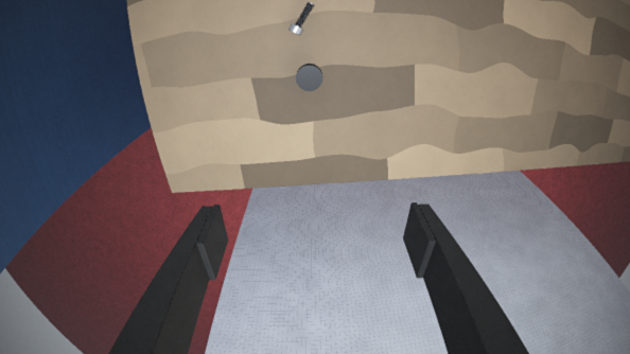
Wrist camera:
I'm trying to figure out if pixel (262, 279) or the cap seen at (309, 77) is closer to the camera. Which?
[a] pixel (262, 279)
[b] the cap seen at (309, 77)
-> [b]
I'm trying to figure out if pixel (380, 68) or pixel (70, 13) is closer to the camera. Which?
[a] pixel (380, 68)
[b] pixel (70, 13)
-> [a]
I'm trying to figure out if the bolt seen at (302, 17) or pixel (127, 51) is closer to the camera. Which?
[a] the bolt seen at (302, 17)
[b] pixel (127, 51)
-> [a]
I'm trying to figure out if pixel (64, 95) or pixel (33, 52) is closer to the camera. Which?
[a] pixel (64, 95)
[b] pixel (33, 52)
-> [b]
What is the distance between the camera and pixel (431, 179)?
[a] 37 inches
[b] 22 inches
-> [a]
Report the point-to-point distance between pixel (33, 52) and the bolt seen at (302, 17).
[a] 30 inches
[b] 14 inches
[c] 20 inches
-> [c]
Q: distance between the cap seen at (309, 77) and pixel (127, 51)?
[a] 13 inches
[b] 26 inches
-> [b]
